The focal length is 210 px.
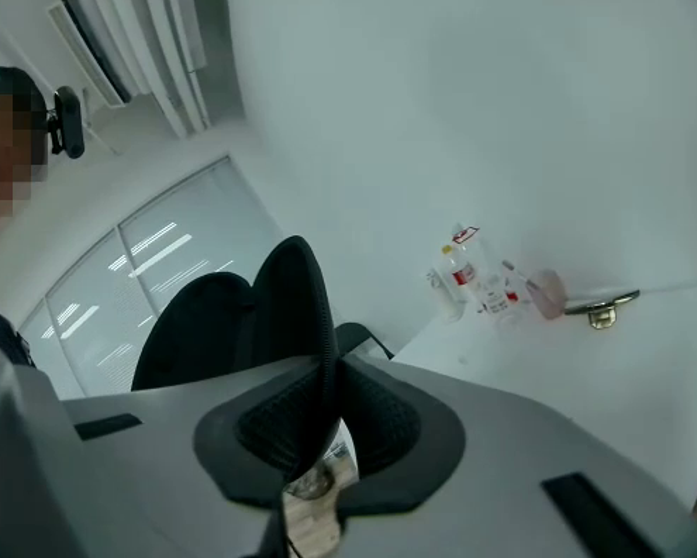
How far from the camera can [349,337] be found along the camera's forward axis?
1464 mm

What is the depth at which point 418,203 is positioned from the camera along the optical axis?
0.62m

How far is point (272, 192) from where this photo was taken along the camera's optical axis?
1.48 metres

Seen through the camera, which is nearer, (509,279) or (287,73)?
(509,279)

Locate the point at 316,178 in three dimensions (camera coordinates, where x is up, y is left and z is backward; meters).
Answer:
(0.550, 0.175, -1.070)

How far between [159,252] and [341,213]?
4.609 ft

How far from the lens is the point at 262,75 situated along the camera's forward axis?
30.89 inches

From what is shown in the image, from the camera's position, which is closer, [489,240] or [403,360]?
[489,240]

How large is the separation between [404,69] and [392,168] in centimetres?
29.1

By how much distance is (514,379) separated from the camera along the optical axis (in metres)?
0.38

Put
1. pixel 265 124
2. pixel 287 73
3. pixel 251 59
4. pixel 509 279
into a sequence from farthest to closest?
pixel 265 124, pixel 251 59, pixel 287 73, pixel 509 279

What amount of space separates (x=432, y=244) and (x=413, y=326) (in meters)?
0.60

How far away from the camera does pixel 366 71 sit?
0.41m

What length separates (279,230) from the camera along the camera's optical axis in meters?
1.51

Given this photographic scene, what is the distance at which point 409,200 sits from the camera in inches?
25.36

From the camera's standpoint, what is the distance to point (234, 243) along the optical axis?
141.4cm

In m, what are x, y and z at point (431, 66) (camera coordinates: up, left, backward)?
(0.435, -0.186, -0.304)

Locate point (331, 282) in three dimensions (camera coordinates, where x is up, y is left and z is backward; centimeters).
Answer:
(-2.7, 12.2, -153.8)

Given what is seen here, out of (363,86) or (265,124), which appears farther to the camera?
(265,124)

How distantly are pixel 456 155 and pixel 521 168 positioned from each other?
15.0 centimetres

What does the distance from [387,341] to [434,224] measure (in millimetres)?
1016

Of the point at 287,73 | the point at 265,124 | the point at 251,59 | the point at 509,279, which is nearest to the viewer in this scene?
the point at 509,279

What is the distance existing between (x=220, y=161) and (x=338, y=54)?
1.47 metres
